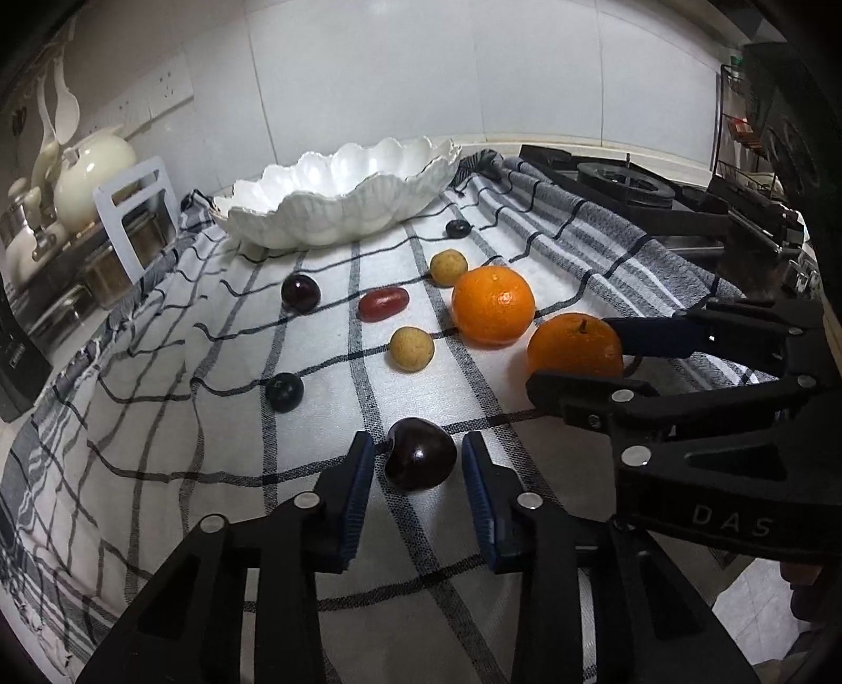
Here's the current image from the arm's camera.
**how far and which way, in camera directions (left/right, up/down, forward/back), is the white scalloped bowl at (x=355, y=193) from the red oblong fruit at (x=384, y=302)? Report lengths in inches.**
left: 1.0, then up: 3.5, then forward: 0.9

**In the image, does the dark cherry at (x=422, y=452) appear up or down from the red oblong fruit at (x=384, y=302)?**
down

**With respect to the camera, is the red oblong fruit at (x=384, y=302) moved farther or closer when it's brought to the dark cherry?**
closer

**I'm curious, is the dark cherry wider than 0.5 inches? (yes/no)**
yes

